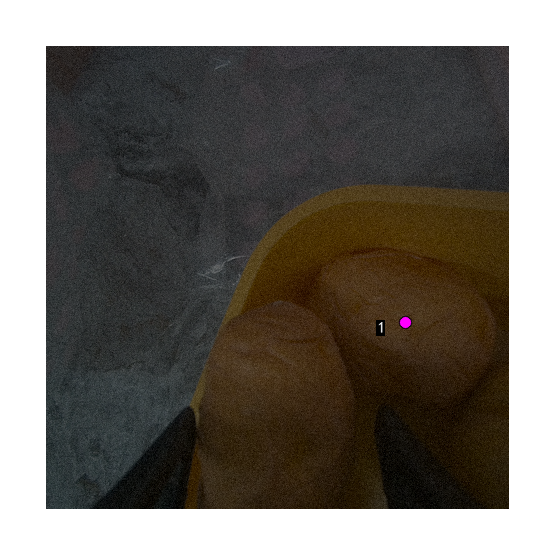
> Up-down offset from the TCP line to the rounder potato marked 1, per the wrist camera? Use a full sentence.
The up/down offset of the rounder potato marked 1 from the tool axis, in the end effector's frame, is 0.9 inches up.
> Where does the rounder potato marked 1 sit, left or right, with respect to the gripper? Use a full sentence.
Measured against the claw, the rounder potato marked 1 lies right.
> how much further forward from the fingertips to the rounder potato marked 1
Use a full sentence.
For the fingertips to be even with the rounder potato marked 1, the arm must advance 1.0 inches.
